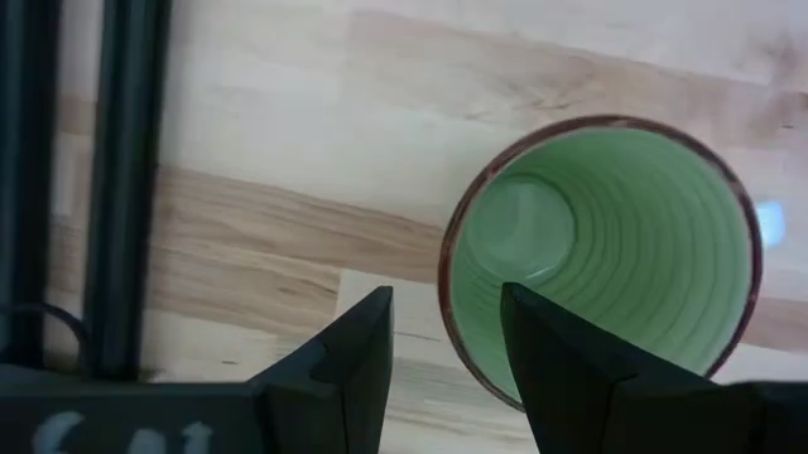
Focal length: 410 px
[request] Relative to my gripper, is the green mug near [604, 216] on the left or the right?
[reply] Right, as far as I can tell.
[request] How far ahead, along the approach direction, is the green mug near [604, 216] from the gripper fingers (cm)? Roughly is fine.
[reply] Approx. 8 centimetres.
